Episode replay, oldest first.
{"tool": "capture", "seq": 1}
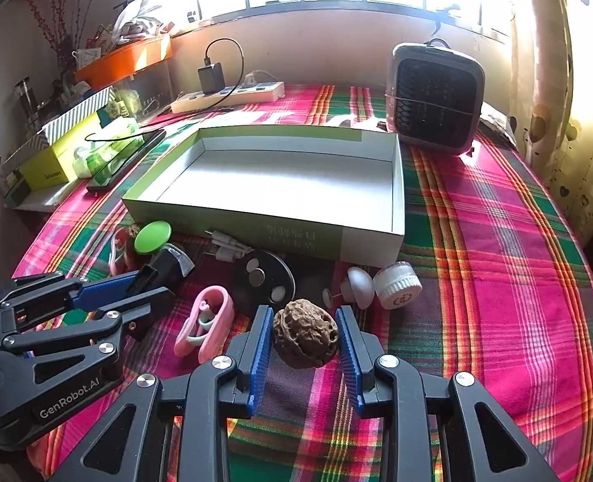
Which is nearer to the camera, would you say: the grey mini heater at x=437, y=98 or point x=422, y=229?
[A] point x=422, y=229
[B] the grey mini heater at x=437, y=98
A
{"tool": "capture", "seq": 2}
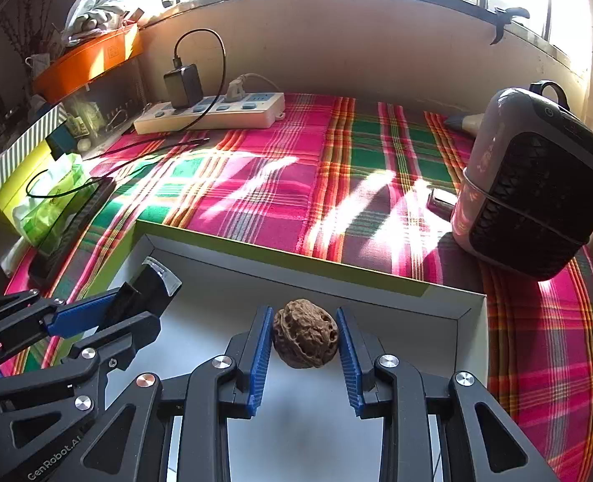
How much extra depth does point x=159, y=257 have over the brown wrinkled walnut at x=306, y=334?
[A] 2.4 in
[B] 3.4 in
B
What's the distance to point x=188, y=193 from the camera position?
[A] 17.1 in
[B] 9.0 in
B
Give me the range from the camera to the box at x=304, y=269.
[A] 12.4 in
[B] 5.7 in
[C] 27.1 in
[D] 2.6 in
B
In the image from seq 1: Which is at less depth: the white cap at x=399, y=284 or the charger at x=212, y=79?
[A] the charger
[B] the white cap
B
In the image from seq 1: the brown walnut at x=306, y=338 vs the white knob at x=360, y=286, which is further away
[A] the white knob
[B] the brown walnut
A
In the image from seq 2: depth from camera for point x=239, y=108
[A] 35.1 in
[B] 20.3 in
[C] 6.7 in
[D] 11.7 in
D
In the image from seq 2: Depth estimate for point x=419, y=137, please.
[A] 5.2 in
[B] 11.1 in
B
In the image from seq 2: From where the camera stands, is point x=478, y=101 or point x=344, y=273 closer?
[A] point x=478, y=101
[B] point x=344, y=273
B
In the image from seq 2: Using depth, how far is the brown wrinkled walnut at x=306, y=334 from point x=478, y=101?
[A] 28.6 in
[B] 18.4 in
B
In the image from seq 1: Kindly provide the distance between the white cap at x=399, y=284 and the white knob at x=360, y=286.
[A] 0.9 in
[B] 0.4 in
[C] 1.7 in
A
